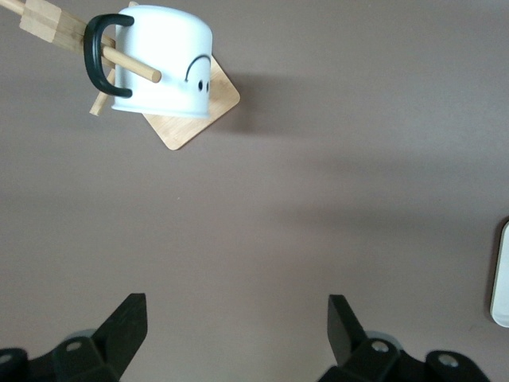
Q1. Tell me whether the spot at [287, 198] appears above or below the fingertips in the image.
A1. In the image, the spot at [287, 198] is above the fingertips.

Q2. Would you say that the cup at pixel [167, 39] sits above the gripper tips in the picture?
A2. Yes.

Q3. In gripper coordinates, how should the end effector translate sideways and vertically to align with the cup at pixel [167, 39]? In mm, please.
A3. It's 64 mm to the left and 182 mm up in the gripper's frame.

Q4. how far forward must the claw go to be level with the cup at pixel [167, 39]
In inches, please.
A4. 4.1 in ahead.

